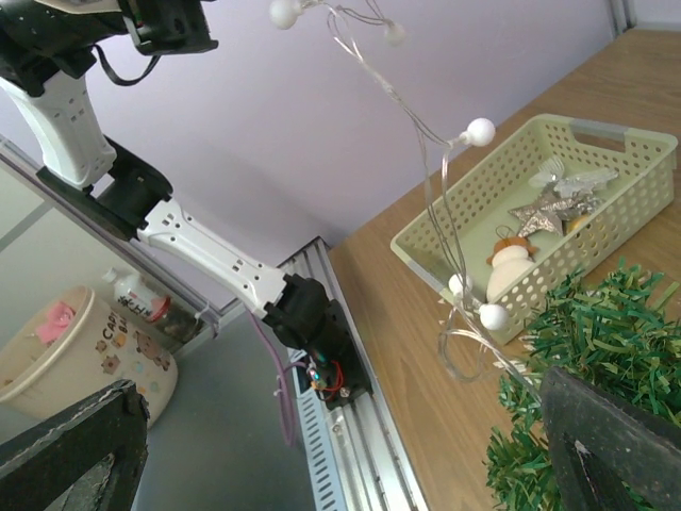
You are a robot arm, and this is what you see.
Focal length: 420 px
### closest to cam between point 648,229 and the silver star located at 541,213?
point 648,229

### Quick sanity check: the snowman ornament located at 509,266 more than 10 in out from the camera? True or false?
true

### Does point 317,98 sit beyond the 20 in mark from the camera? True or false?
true

